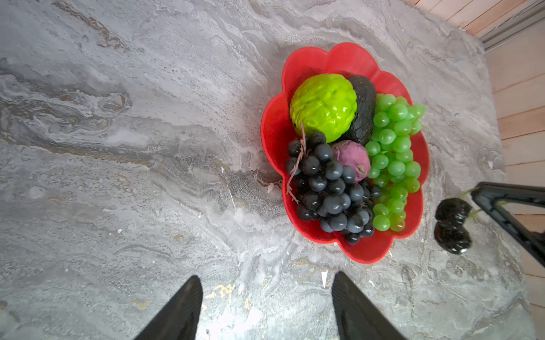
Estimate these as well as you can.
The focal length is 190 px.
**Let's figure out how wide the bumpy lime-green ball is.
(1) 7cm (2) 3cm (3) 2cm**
1

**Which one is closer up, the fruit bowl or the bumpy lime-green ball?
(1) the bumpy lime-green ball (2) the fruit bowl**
1

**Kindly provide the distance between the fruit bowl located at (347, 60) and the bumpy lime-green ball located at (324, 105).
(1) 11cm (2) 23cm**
1

